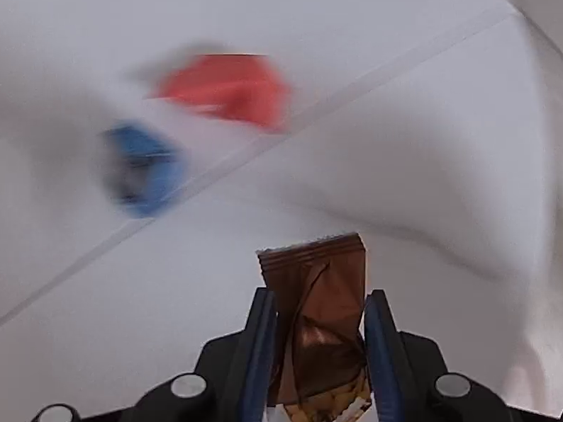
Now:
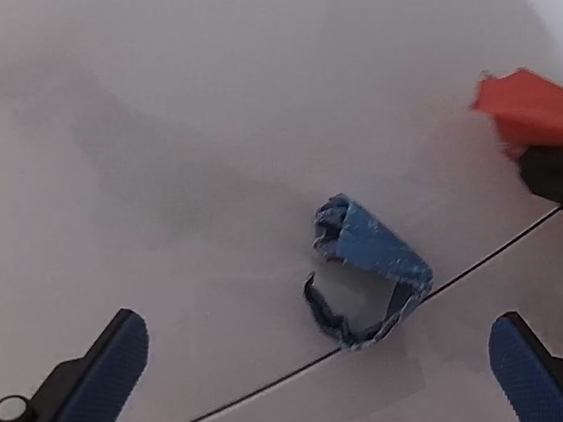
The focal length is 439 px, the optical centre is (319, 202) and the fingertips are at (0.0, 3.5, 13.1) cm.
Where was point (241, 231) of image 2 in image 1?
[79, 157]
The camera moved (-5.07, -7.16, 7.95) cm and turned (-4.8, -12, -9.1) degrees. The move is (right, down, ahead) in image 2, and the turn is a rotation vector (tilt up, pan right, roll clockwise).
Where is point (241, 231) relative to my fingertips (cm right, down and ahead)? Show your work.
In image 1: (79, 157)
Lens distortion: too large to triangulate
Depth by eye ≈ 15.7 cm
Right of the camera = (x - centre x) * depth / focal length = (241 - 319) * 15.7 / 439 = -2.8 cm
Down from the camera = (y - centre y) * depth / focal length = (231 - 202) * 15.7 / 439 = 1.0 cm
Offset = (right, down, depth) - fingertips = (-2.8, 1.0, 15.7) - (0.0, 3.5, 13.1) = (-2.8, -2.5, 2.6) cm
Would closing now pinch that exact spot? no
